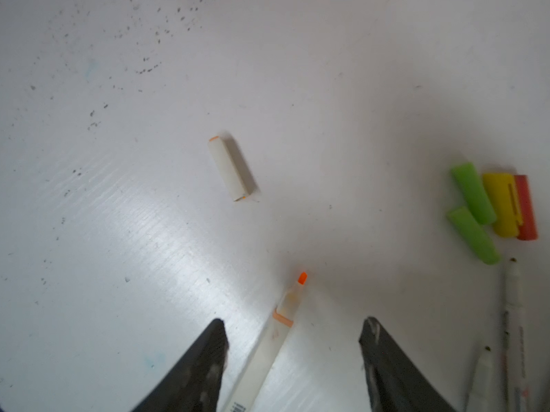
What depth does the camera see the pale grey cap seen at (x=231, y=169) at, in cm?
14.7 centimetres

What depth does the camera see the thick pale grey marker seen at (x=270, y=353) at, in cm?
15.0 centimetres

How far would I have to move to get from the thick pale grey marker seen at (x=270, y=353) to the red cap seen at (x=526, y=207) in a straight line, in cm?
18.9 centimetres

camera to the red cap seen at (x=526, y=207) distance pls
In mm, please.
138 millimetres

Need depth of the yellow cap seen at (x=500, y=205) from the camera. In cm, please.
14.0 centimetres

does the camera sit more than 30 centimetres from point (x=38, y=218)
No

